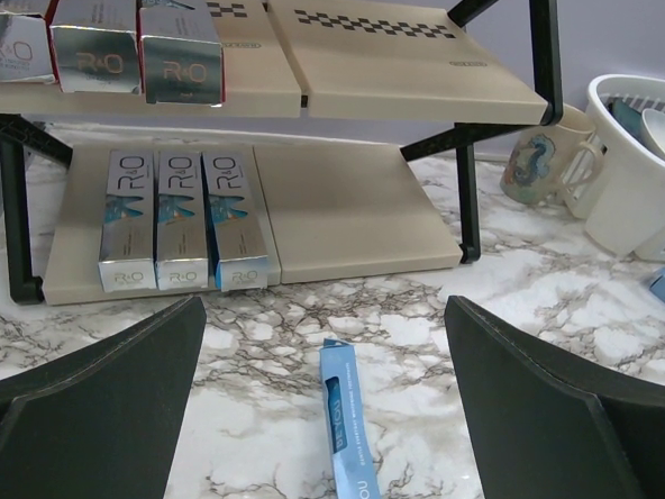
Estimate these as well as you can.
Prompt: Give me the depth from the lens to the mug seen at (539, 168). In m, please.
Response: 0.650 meters.

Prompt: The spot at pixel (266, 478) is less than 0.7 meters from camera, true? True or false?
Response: True.

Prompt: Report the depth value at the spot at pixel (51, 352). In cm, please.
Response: 40.4 centimeters.

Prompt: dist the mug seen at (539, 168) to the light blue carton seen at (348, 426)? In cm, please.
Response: 49.5 centimeters.

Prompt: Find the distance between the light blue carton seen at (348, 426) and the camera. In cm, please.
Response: 35.7 centimeters.

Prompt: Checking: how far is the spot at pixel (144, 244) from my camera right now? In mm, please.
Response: 422 millimeters.

